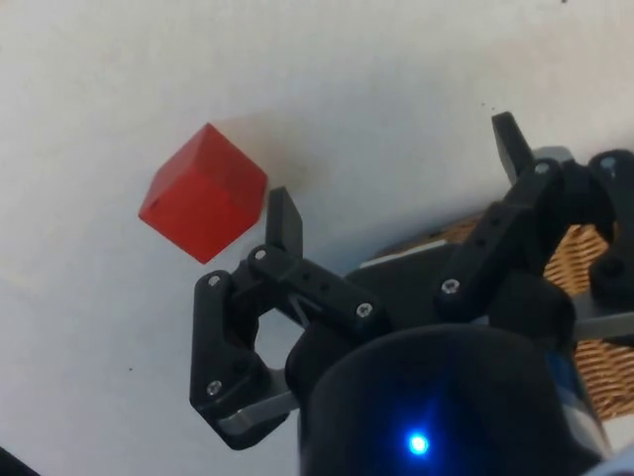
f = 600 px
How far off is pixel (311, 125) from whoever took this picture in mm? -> 352 mm
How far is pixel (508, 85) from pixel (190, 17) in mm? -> 174 mm
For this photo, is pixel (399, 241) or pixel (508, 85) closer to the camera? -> pixel (508, 85)
